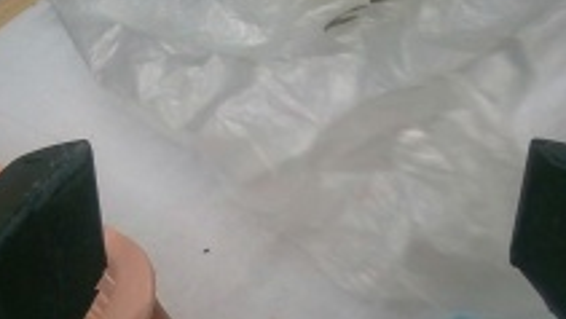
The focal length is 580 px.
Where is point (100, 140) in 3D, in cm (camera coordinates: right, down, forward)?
(-9.0, -0.9, 28.8)

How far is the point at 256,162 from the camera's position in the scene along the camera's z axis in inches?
9.72

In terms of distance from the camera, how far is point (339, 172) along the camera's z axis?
232 millimetres

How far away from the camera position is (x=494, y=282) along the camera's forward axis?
0.597ft

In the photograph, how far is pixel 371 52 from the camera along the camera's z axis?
27.5 centimetres

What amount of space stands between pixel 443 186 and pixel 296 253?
0.060 meters

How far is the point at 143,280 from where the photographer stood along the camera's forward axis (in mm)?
104

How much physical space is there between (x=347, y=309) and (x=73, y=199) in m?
0.118

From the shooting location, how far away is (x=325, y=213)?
0.219m

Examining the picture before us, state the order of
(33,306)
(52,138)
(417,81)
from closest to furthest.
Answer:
(33,306) < (417,81) < (52,138)

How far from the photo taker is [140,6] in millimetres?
327

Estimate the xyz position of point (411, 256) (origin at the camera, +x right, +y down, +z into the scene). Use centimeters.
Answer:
(4.4, 3.3, 19.6)

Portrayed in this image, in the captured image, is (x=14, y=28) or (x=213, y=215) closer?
(x=213, y=215)

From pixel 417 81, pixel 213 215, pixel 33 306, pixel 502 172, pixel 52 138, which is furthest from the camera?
pixel 52 138

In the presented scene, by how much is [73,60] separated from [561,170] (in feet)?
1.032

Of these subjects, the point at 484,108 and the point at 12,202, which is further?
the point at 484,108

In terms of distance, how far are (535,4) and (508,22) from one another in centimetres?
1.7

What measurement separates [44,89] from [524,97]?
254 mm

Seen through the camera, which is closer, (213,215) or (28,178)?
(28,178)

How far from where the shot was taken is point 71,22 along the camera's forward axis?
0.337 meters

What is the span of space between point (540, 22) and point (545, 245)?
7.67 inches

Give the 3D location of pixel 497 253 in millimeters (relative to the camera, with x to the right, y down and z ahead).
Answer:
(70, 31, 189)

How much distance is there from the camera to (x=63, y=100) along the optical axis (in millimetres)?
324
